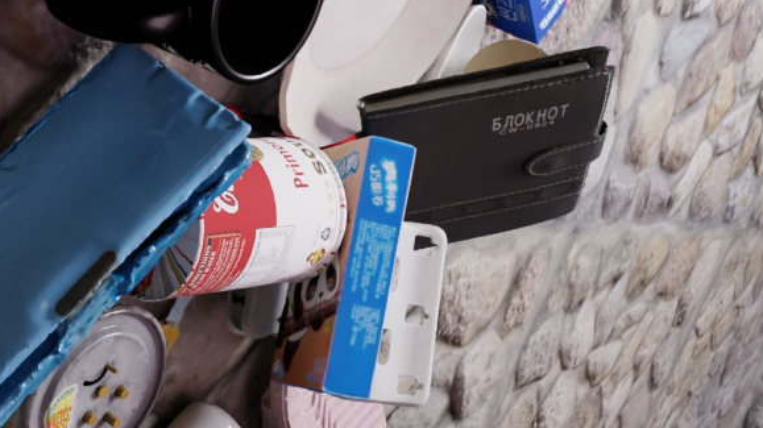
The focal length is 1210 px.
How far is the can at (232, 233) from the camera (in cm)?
67.5
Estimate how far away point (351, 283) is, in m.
0.71
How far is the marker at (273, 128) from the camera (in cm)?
76.3
